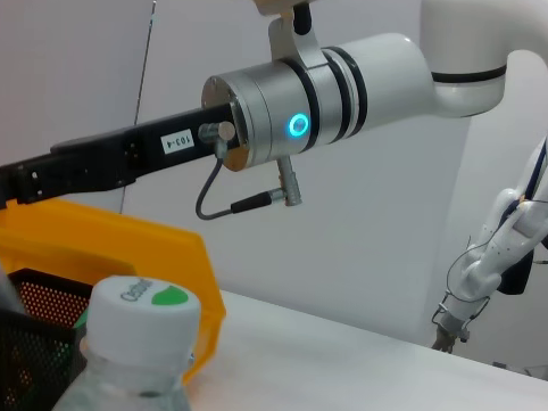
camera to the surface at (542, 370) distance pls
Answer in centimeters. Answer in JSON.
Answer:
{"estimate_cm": 204.5}
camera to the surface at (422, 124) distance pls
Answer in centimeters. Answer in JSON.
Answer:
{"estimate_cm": 77.7}
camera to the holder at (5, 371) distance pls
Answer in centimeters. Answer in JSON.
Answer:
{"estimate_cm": 35.1}
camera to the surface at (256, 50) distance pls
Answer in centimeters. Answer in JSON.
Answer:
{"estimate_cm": 80.8}
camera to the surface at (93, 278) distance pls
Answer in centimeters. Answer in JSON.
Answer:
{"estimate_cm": 43.7}
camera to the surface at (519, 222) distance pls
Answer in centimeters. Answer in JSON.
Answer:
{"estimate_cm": 167.6}
